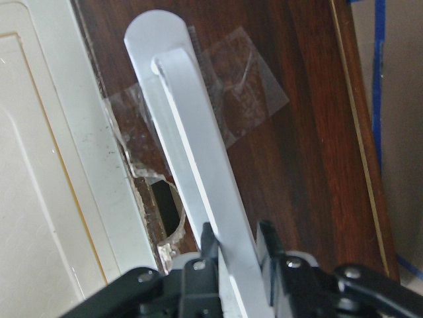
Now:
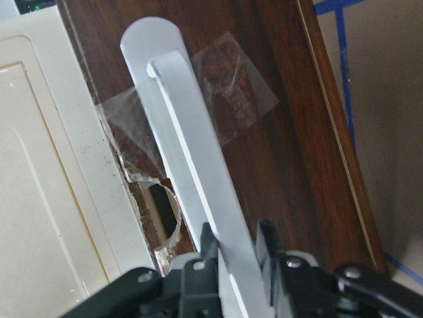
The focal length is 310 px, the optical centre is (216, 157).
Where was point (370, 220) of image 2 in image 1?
[386, 226]
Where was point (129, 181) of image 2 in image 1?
[134, 176]
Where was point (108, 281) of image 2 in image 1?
[106, 281]
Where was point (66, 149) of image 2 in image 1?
[64, 135]
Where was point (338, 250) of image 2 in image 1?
[351, 256]
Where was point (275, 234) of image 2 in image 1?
on the gripper
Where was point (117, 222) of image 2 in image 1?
[119, 218]
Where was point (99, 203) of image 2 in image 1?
[99, 197]
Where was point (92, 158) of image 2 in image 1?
[94, 147]
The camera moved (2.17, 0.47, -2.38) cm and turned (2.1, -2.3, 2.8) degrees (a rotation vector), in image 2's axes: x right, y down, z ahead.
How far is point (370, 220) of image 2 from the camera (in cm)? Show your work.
Same point in image 1: (386, 226)
Lens distortion: small
Without the rotation = (386, 226) rotated by (-2.1, 2.3, -2.8) degrees = (408, 231)
Parallax in x = 408 - 370 = 38 px
Pixels from centre = 408 - 216 = 192 px
Depth = (focal length * move right - pixels from centre * move ahead) / parallax = (310 * 2.17 - 192 * (-2.38)) / 38 = (672.7 - (-456.96)) / 38 = 1129.66 / 38 = 29.7 cm
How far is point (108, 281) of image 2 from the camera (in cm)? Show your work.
Same point in image 1: (106, 281)
Lens distortion: small
Without the rotation = (106, 281) rotated by (-2.1, 2.3, -2.8) degrees = (125, 298)
Parallax in x = 125 - 108 = 17 px
Pixels from centre = 125 - 216 = -91 px
Depth = (focal length * move right - pixels from centre * move ahead) / parallax = (310 * 2.17 - (-91) * (-2.38)) / 17 = (672.7 - 216.58) / 17 = 456.12 / 17 = 26.8 cm
